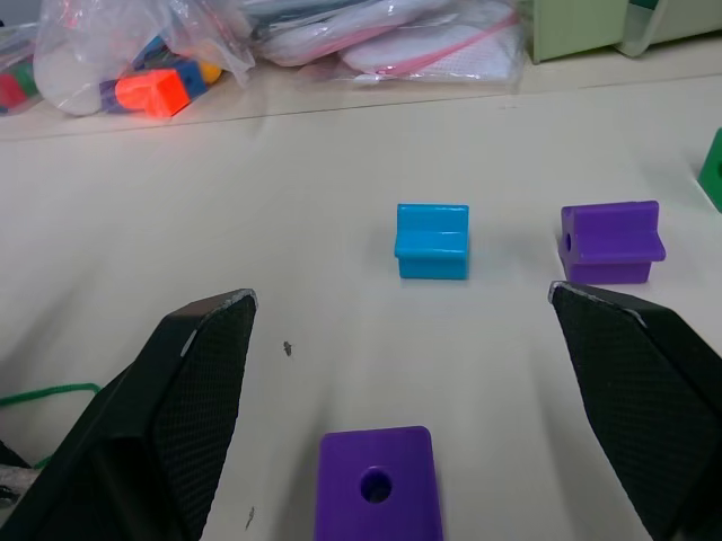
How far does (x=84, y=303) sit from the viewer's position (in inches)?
8.81

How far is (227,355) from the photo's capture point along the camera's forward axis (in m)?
0.085

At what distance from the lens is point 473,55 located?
0.360 metres

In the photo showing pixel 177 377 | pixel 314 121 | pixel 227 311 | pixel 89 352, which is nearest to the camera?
pixel 177 377

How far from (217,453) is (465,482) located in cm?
7.7

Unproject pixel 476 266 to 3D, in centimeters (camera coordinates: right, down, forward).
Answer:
(5.1, 0.0, 19.6)

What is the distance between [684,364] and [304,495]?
0.350 feet

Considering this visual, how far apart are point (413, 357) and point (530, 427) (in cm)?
4.7

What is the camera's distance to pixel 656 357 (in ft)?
0.222

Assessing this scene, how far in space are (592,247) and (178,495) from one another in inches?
6.26

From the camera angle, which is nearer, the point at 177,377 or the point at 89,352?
the point at 177,377

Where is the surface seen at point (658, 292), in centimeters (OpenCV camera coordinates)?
(11.2, 1.0, 16.6)

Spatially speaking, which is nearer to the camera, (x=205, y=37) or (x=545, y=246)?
(x=545, y=246)

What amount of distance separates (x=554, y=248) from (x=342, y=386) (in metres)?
0.111

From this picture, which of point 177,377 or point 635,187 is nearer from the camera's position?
point 177,377

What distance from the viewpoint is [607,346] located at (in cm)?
8.2

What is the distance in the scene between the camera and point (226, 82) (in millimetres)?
465

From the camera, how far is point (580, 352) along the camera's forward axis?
0.093 metres

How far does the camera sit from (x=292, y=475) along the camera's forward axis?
0.136 metres

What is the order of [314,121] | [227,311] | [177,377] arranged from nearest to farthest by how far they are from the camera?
[177,377] → [227,311] → [314,121]

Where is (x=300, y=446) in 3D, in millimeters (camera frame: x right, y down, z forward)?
(-20, 59, 143)

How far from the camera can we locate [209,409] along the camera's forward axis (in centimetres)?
7.5

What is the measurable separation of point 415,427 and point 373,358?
1.95 inches
